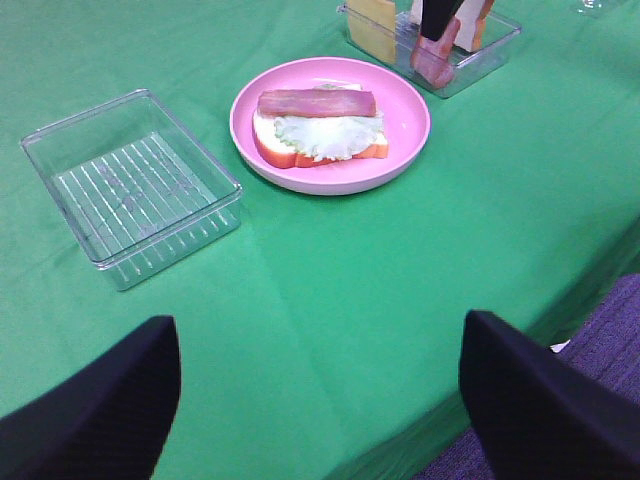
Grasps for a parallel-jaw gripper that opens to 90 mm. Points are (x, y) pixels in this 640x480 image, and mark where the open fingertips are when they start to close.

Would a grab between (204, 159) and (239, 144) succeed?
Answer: No

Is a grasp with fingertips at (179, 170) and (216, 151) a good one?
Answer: Yes

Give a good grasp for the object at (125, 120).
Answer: [[54, 228], [84, 213]]

